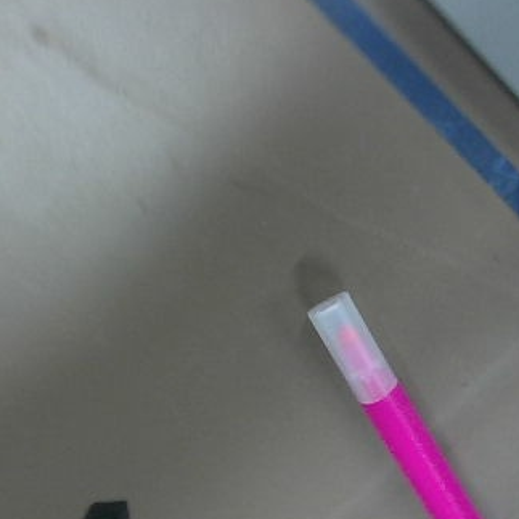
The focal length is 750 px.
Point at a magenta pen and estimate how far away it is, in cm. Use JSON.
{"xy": [336, 318], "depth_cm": 25.3}
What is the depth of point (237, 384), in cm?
26.3
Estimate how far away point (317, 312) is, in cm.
25.4
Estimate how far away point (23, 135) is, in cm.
25.1
